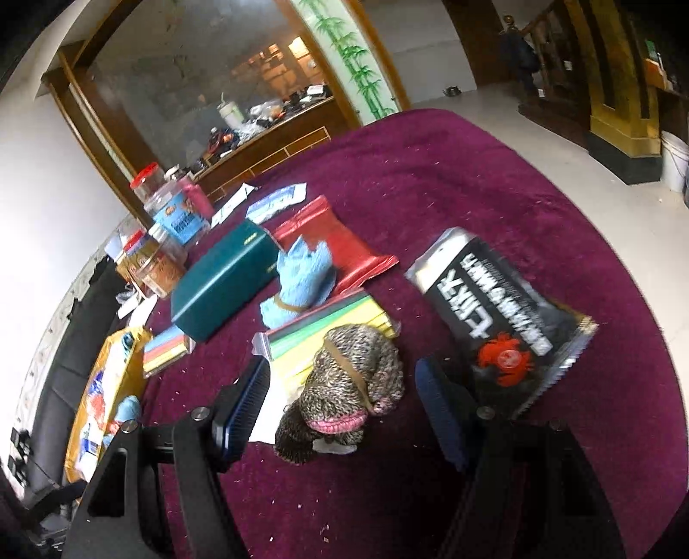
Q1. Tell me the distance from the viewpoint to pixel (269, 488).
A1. The depth of pixel (269, 488) is 5.2 inches.

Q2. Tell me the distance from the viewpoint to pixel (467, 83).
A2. The depth of pixel (467, 83) is 113.1 inches.

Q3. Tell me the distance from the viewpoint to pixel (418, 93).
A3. The depth of pixel (418, 93) is 120.7 inches.

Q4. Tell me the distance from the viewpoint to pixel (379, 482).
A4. The depth of pixel (379, 482) is 4.5 inches.

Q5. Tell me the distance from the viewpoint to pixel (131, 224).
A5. The depth of pixel (131, 224) is 56.3 inches.

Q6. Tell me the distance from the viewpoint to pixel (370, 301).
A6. The depth of pixel (370, 301) is 7.1 inches.

